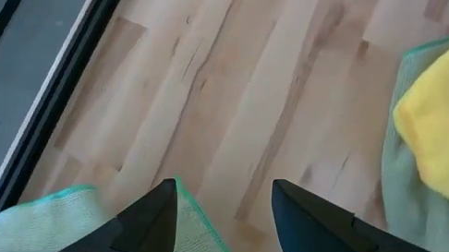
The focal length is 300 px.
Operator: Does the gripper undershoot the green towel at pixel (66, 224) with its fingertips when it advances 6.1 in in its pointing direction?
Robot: no
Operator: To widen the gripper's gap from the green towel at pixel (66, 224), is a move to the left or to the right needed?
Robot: right
